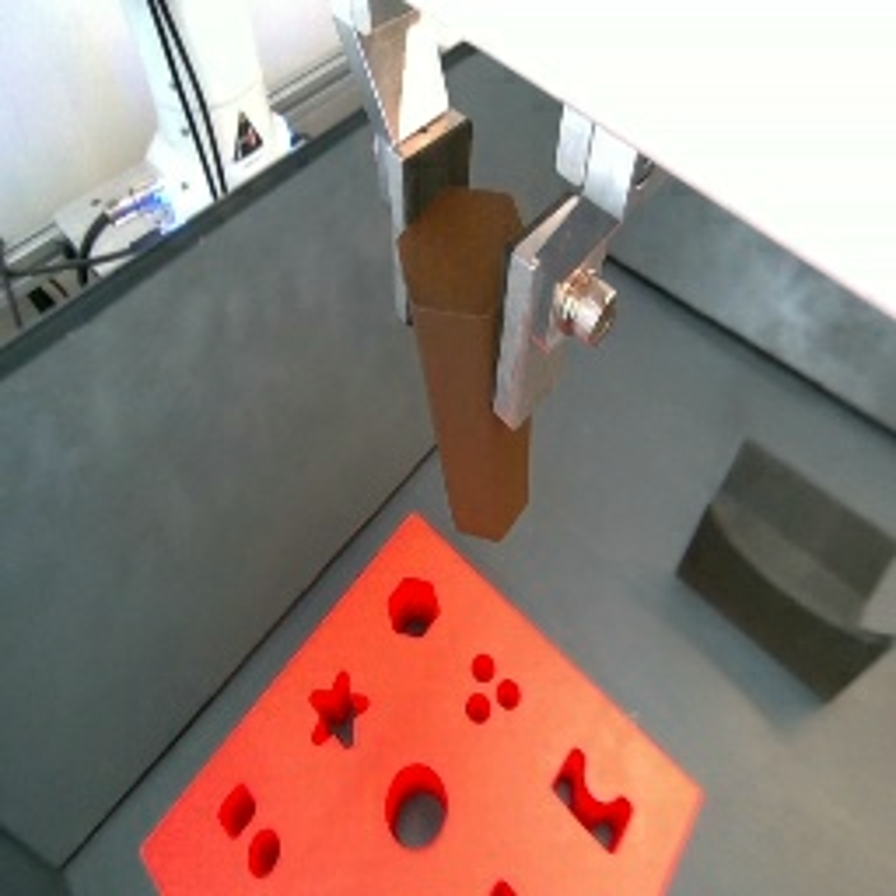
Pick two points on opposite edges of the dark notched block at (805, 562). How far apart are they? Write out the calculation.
Actual span ≈ 10.9 cm
Edge pixels: (754, 636), (842, 509)
Span in pixels = √((842 - 754)² + (636 - 509)²) = 155 px
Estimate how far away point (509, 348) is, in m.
0.124
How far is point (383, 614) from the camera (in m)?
0.375
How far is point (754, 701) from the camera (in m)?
0.389
